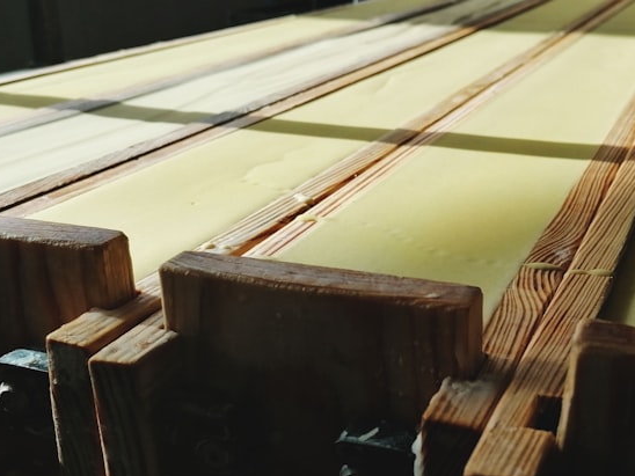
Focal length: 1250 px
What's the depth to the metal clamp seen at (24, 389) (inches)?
approx. 16.5in

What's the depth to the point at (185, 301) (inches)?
approx. 15.1in

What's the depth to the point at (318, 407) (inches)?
approx. 15.1in

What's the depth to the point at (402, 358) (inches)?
approx. 14.4in

